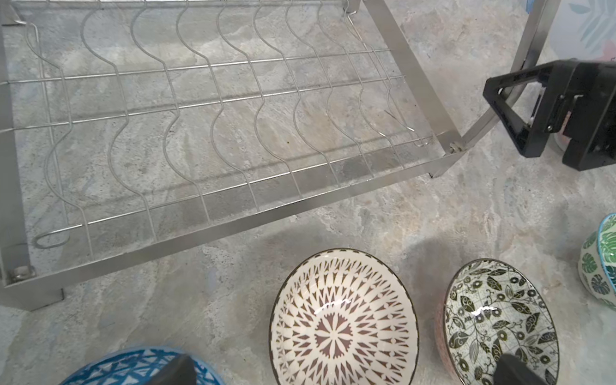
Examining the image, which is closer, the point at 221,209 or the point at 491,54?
the point at 221,209

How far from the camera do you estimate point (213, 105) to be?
34.9 centimetres

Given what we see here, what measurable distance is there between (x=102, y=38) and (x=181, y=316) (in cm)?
28.2

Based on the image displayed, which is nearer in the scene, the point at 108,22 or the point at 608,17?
the point at 108,22

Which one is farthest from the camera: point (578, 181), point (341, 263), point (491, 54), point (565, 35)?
point (565, 35)

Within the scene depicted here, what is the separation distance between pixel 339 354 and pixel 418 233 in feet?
0.48

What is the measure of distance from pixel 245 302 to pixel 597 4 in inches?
29.98

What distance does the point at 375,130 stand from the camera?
37.7 centimetres

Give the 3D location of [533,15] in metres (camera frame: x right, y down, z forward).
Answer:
(0.173, -0.127, 0.216)

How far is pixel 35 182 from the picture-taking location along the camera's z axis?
288 mm

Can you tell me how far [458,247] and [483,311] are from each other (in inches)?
2.66

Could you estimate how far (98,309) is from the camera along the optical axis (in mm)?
259

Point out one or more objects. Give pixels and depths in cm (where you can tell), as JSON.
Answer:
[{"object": "dish rack", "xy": [1, 114]}, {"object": "counter", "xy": [487, 205], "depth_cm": 36.7}]

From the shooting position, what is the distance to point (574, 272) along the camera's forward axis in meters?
0.35

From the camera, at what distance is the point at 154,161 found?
312 millimetres

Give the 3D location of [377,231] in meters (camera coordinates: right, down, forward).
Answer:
(0.077, 0.039, 0.327)

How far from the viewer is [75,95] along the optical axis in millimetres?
324

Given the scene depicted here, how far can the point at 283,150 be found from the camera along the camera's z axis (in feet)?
1.13
